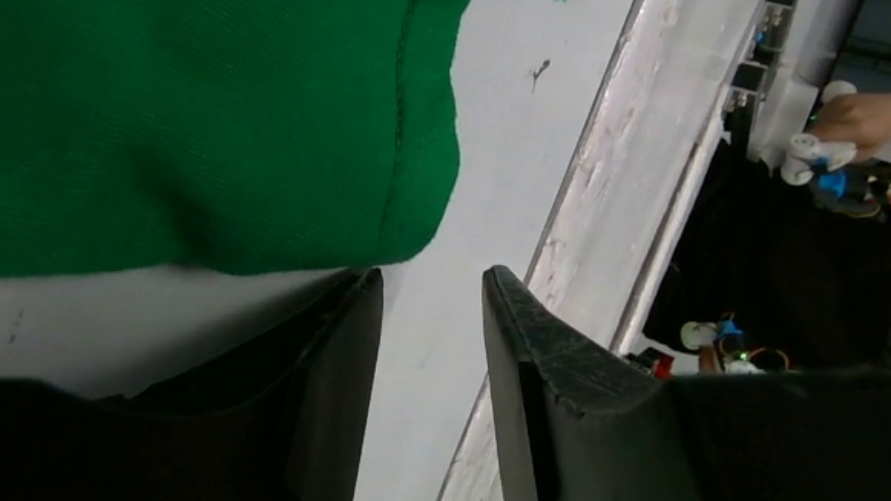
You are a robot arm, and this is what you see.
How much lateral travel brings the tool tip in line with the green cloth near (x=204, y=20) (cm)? left: 2.5 cm
